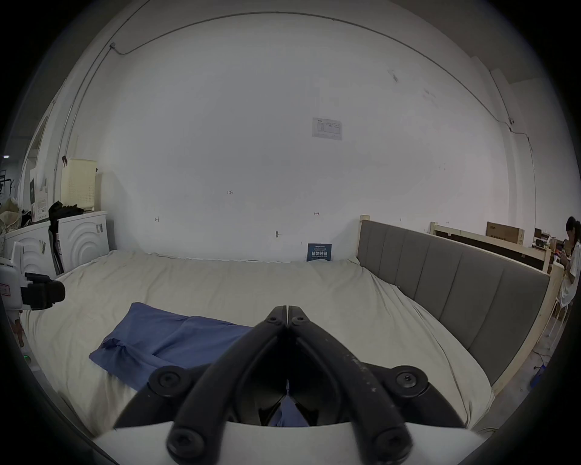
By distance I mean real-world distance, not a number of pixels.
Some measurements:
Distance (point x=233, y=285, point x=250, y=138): 96.6 centimetres
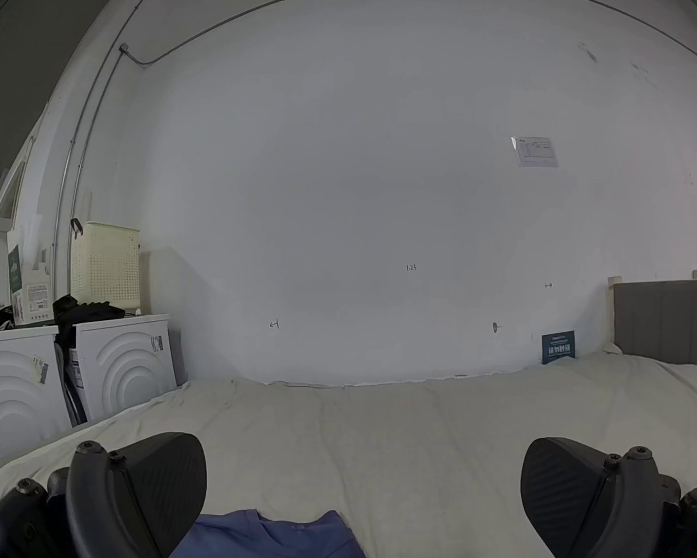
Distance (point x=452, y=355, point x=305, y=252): 79.0 centimetres
